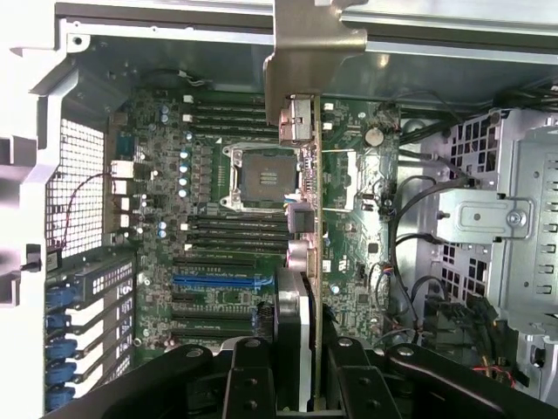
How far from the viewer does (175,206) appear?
1.235 feet

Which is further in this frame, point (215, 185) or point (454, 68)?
point (215, 185)

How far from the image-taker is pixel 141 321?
15.15 inches

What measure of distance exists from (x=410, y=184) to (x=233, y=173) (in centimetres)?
19.9

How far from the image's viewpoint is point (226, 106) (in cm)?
37.0

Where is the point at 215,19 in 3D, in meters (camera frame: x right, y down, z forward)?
(-0.041, -0.126, 0.222)

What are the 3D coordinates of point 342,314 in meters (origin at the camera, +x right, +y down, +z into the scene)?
(0.072, 0.115, 0.388)

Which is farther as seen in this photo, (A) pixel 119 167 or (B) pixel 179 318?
(B) pixel 179 318

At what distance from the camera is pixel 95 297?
0.291 m

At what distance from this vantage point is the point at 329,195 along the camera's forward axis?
379 millimetres

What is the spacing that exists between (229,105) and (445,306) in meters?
0.298

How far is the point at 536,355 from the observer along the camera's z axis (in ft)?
0.904

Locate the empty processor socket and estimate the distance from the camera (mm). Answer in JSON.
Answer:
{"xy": [261, 175], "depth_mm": 375}

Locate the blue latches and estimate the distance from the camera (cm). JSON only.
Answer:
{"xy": [62, 349], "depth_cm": 26.2}

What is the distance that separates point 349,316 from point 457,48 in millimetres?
281

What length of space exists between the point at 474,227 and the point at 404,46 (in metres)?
0.173

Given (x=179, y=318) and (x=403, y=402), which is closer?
(x=403, y=402)

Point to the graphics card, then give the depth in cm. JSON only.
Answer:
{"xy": [301, 223], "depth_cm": 13.3}

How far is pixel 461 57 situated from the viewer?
231 millimetres

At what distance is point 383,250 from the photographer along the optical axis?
386 mm
